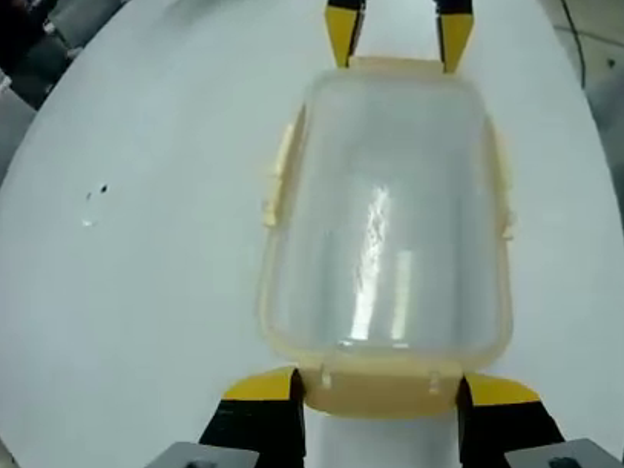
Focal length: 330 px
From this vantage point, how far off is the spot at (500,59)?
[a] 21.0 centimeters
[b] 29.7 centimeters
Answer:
b
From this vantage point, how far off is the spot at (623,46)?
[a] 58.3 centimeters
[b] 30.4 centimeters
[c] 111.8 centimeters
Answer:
c
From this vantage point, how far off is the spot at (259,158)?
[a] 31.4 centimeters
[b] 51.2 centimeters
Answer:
a
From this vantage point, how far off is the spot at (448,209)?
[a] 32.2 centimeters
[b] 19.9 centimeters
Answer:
b
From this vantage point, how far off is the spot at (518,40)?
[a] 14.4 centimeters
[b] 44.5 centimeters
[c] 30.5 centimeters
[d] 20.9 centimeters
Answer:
c
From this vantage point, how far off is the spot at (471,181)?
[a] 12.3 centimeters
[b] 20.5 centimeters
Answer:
b
